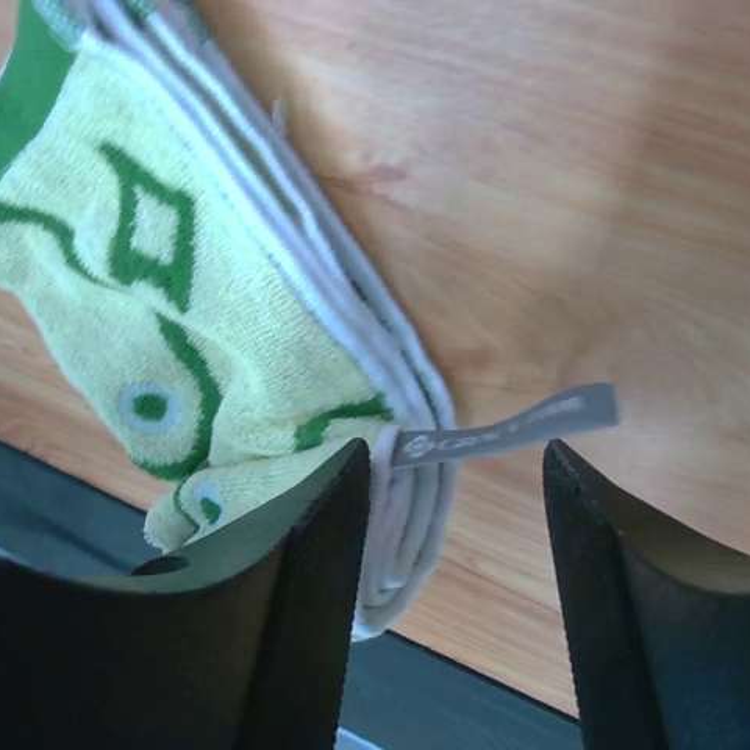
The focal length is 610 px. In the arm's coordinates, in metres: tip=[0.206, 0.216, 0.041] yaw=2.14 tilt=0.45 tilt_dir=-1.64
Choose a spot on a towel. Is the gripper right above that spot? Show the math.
Towel: pixel (196, 288)
Going straight down, the gripper lands at: (493, 392)
Error right in the picture ≈ -0.077 m
Error up in the picture ≈ 0.029 m
Picture right, in the arm's axes = (cos(yaw), sin(yaw)) = (cos(2.14), sin(2.14)) = (-0.539, 0.842)
Picture up, in the arm's axes = (-sin(yaw), cos(yaw)) = (-0.842, -0.539)
Move = error right × picture right + error up × picture up = -0.077 × (-0.539, 0.842) + 0.029 × (-0.842, -0.539) = (0.017, -0.080) m
New position = tip + move = (0.206, 0.216) + (0.017, -0.080) = (0.223, 0.136) m
Length of the move = √(0.017² + (-0.080)²) = 0.082 m
Lined up (within 0.02 m)? 0.082 ≥ 0.02, so no
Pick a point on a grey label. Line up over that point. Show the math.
Grey label: pixel (585, 407)
Going straight down, the gripper lands at: (493, 392)
Error right in the picture ≈ 0.025 m
Error up in the picture ≈ 0.003 m
Picture right, in the arm's axes = (cos(yaw), sin(yaw)) = (cos(2.14), sin(2.14)) = (-0.539, 0.842)
Picture up, in the arm's axes = (-sin(yaw), cos(yaw)) = (-0.842, -0.539)
Move = error right × picture right + error up × picture up = 0.025 × (-0.539, 0.842) + 0.003 × (-0.842, -0.539) = (-0.016, 0.019) m
New position = tip + move = (0.206, 0.216) + (-0.016, 0.019) = (0.190, 0.235) m
Length of the move = √((-0.016)² + 0.019²) = 0.025 m
Lined up before moving (within 0.02 m)? 0.025 ≥ 0.02, so no
